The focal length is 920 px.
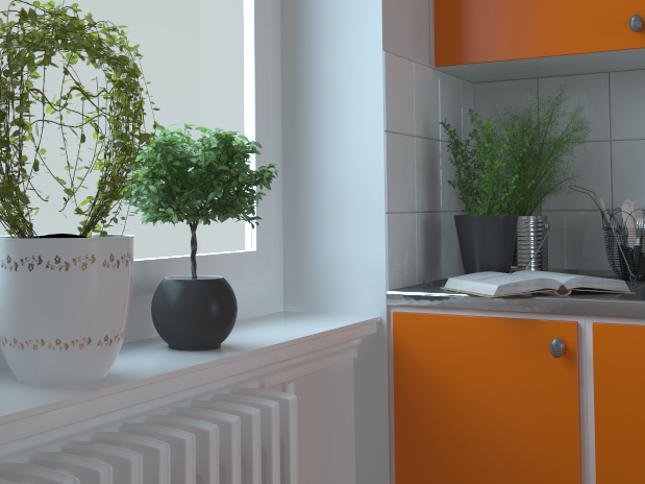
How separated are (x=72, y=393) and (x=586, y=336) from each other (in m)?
1.14

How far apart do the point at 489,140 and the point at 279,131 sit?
51cm

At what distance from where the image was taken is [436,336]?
2.10 m

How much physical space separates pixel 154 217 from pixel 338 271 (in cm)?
71

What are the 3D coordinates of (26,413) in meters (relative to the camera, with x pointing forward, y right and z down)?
(1.14, -0.37, 0.21)

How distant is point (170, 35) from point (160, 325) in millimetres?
588

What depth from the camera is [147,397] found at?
54.2 inches

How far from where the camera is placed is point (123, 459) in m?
1.23

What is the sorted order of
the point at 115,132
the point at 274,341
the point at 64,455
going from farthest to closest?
1. the point at 274,341
2. the point at 115,132
3. the point at 64,455

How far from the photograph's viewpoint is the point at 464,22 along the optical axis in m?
2.36

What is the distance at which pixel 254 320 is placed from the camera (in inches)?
81.1

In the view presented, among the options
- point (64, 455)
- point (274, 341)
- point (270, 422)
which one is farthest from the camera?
point (274, 341)

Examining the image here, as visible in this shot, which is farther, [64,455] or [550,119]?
[550,119]

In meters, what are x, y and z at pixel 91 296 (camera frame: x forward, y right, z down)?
(1.27, -0.32, 0.08)

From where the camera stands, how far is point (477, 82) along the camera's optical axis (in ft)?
8.93

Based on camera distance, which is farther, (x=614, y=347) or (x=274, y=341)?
(x=614, y=347)

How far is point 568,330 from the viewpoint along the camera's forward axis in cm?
197

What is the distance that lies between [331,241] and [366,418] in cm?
41

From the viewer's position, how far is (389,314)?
2.16 meters

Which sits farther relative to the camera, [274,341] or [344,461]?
[344,461]

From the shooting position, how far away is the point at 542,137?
2416mm

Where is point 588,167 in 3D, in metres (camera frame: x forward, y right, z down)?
(2.60, 0.72, -0.21)

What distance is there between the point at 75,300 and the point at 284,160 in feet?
3.47
